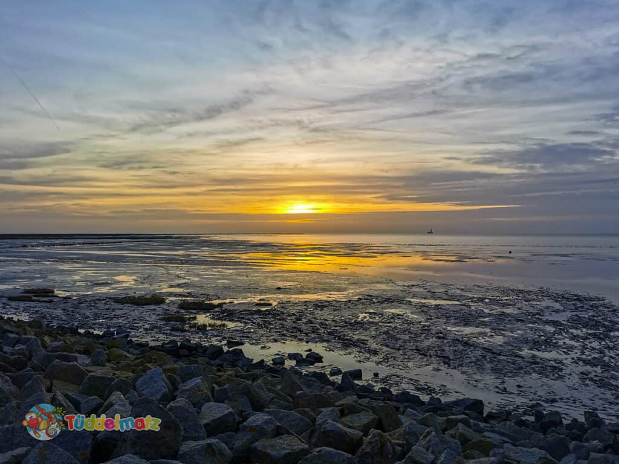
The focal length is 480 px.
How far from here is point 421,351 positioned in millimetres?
15062

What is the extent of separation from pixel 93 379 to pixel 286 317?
1394 centimetres

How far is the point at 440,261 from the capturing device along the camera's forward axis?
186 ft

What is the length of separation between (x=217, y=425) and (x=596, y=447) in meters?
5.91

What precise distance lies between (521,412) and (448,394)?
1665 mm

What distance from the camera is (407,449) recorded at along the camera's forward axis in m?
6.28

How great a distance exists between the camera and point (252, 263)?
52438 mm

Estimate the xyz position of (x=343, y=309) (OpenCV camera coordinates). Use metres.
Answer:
(1.62, 3.69, 22.56)

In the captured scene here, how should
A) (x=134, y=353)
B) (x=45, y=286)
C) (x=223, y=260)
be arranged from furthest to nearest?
(x=223, y=260)
(x=45, y=286)
(x=134, y=353)

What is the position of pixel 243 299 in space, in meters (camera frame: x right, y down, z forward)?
(-3.63, 3.70, 26.08)

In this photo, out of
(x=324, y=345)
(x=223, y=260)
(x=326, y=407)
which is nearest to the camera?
(x=326, y=407)

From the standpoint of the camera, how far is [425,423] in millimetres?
7609

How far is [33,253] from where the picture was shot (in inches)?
2879

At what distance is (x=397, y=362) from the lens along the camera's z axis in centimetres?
1400

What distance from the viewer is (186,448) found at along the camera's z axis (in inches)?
205

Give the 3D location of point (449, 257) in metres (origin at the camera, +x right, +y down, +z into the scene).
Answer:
(19.78, 3.55, 67.19)

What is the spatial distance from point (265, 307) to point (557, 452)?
17071mm

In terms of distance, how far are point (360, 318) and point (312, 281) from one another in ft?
47.3

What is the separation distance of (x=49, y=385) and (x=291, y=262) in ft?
158

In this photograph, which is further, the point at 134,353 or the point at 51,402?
the point at 134,353

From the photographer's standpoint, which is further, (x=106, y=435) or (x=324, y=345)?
(x=324, y=345)

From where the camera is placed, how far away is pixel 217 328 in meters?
18.7

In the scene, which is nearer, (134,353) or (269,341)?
(134,353)
